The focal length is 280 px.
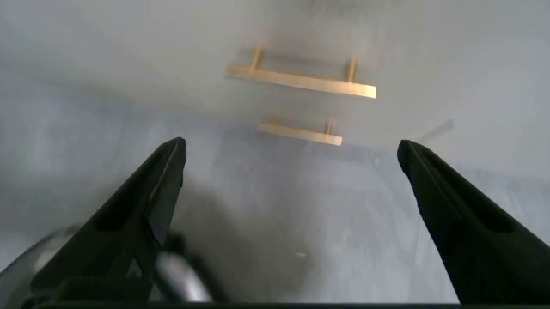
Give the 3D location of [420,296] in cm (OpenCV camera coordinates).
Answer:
(30.8, 30.2, 58.4)

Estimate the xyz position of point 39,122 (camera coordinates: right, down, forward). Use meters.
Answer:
(-0.651, -0.085, 0.773)

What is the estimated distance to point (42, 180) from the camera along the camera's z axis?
2.441ft

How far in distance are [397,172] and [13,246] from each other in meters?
0.99

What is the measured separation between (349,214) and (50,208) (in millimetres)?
758

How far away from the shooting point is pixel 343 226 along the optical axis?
0.63m

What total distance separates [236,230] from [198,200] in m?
0.12

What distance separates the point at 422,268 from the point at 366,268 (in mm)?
116

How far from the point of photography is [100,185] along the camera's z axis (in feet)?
2.36

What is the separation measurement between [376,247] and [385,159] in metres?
0.20

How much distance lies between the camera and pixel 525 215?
23.17 inches

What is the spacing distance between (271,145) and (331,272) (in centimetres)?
31.7

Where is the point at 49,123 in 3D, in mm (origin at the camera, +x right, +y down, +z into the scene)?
(-619, -82, 768)

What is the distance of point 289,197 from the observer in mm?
654

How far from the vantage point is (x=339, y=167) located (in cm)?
65.1

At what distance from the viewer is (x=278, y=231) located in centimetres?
64.5

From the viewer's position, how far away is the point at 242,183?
0.67m

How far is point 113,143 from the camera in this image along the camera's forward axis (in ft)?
2.42
